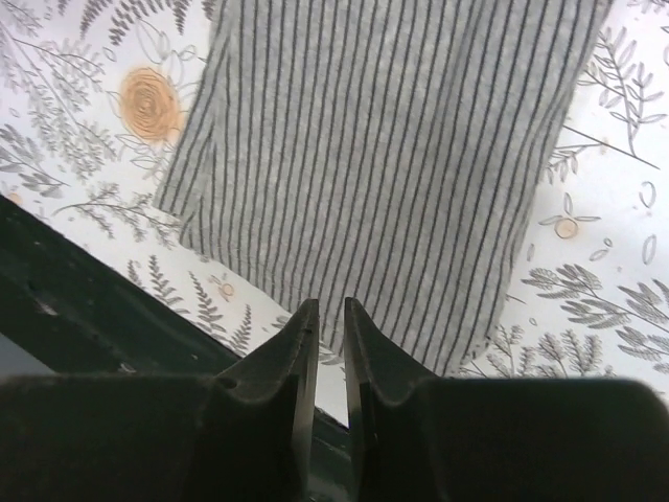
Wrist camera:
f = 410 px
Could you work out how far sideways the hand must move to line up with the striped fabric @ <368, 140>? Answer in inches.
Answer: 0.7 inches to the right
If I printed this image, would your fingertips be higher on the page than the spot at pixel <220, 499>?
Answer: yes
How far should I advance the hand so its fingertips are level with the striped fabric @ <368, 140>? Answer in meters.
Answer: 0.093 meters
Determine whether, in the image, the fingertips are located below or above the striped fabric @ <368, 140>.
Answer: below
